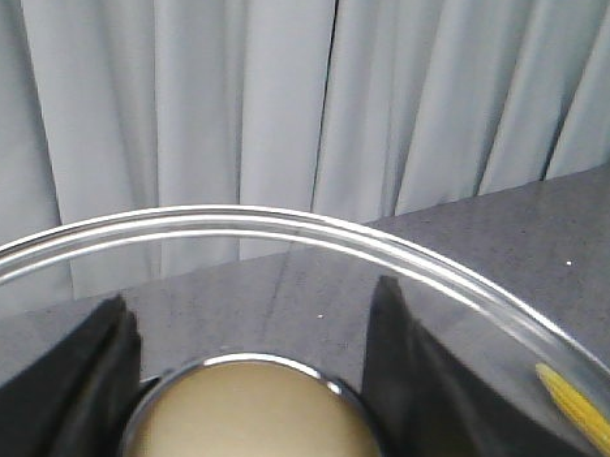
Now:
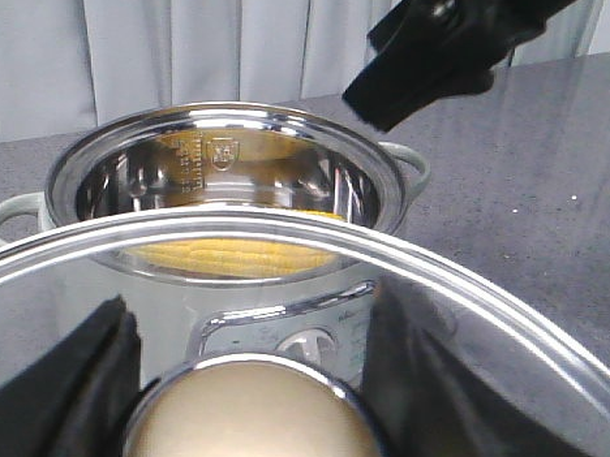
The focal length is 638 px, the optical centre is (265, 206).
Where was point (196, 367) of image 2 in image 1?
moved
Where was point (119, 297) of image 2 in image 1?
moved
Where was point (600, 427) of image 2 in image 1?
out of view
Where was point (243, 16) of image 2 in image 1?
[244, 156]
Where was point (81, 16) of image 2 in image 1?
[52, 177]
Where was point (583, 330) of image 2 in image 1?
out of view
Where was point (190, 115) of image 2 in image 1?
hidden
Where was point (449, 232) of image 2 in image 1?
out of view
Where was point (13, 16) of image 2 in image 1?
out of view
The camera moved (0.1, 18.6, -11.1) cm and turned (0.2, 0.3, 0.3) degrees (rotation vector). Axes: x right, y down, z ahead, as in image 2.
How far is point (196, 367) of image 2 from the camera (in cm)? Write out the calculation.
Match in image 1: it moved, so can't triangulate
Depth ≈ 10.2 cm
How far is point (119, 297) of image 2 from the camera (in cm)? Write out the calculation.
Match in image 1: it moved, so can't triangulate
Depth ≈ 11.7 cm
